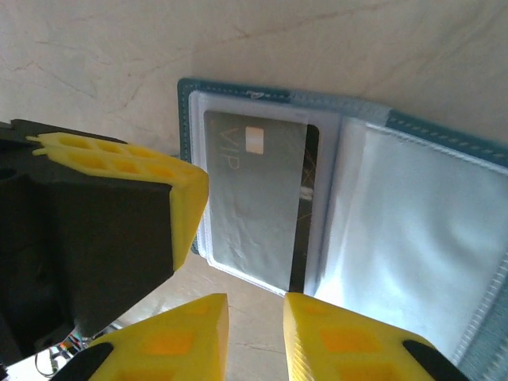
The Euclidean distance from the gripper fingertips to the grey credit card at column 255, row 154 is 0.066 m.
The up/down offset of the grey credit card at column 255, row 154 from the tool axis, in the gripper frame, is 0.027 m up.
